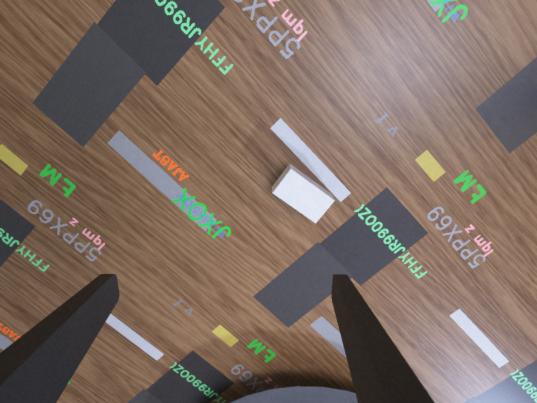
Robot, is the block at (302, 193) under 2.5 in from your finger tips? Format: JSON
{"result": false}
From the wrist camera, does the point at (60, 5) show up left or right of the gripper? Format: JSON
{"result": "left"}
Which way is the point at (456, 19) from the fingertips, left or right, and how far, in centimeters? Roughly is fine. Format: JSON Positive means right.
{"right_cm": 13}
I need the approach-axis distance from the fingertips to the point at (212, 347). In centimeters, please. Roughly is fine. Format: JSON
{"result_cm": 12}
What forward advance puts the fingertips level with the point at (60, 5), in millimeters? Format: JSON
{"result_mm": 121}
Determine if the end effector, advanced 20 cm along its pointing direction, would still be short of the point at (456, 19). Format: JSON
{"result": false}
